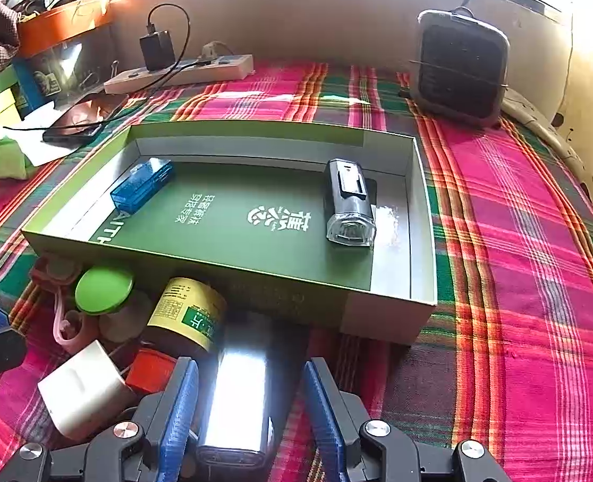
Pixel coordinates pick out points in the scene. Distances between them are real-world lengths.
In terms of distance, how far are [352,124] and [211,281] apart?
0.799ft

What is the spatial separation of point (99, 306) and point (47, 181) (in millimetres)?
245

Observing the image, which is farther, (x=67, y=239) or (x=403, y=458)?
(x=67, y=239)

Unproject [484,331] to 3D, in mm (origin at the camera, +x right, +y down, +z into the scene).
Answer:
(104, 44, 152)

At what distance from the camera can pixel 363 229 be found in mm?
182

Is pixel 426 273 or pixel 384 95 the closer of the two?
pixel 426 273

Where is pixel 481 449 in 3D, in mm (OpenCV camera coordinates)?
(52, 51, 63)

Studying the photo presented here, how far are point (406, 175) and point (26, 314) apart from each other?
284 mm

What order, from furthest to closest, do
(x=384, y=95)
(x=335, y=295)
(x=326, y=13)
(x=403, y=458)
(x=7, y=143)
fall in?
(x=326, y=13) > (x=384, y=95) > (x=7, y=143) > (x=335, y=295) > (x=403, y=458)

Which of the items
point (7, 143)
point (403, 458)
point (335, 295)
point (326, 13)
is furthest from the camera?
point (326, 13)

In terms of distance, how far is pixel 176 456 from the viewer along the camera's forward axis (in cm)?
6.8

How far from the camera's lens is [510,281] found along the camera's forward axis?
176mm

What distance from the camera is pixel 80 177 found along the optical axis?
208 mm

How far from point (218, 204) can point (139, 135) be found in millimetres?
122

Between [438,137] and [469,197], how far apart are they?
0.338 ft

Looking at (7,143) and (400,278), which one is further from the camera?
(7,143)

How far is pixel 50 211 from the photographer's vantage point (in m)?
0.18

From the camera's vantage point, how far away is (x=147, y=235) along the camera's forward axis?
199 mm

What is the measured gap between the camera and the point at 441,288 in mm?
171

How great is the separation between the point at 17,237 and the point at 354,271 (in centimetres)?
27.6

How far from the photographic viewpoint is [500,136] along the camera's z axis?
0.34 meters

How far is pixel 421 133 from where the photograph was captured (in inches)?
12.30

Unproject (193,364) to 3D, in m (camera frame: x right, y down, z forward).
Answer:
(-0.035, 0.042, 0.103)
